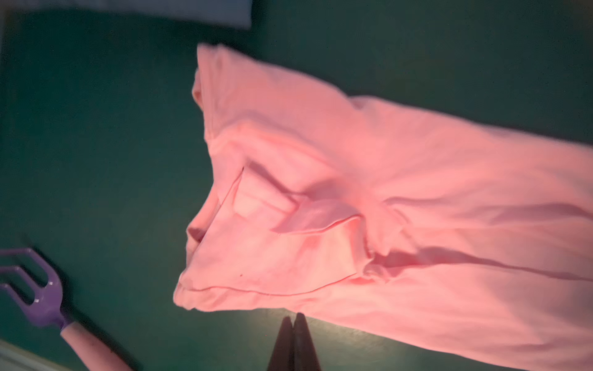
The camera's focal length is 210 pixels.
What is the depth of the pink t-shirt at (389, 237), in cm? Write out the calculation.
True span ~ 23.5 cm
Opposite edges: (373, 333), (413, 107)
Span in the image = sqrt((413 - 373)**2 + (333 - 107)**2) = 230 px
Depth = focal length * true span / span in the image = 210 * 23.5 / 230 = 21.5 cm
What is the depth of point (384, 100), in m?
0.209
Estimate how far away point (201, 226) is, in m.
0.241
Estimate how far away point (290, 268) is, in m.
0.239
